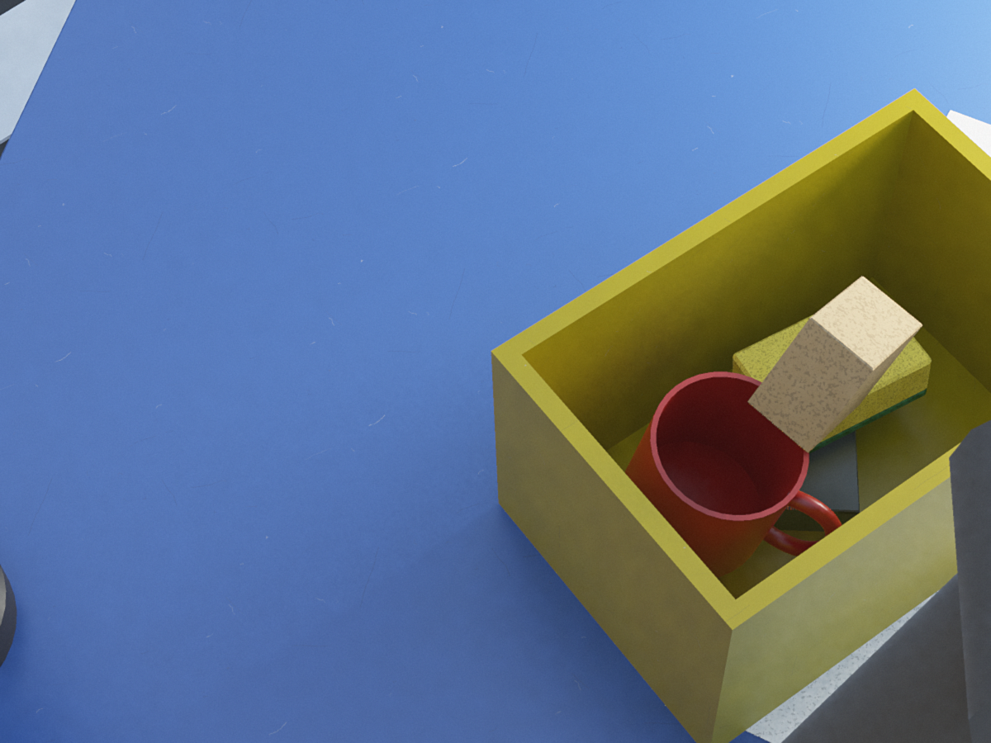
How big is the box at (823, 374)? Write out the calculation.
True span ~ 9.4 cm
Edges: (780, 428), (886, 296)
Span in pixels = sqrt((886 - 780)**2 + (428 - 296)**2) = 169 px
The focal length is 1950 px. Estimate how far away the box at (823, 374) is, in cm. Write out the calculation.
Distance = focal length * true span / span in pixels = 1950 * 9.4 / 169 = 108.5 cm
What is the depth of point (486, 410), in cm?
121.0
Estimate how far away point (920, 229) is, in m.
1.17
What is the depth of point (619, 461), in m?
1.18
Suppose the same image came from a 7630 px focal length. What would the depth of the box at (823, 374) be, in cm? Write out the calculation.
Distance = focal length * true span / span in pixels = 7630 * 9.4 / 169 = 424.4 cm
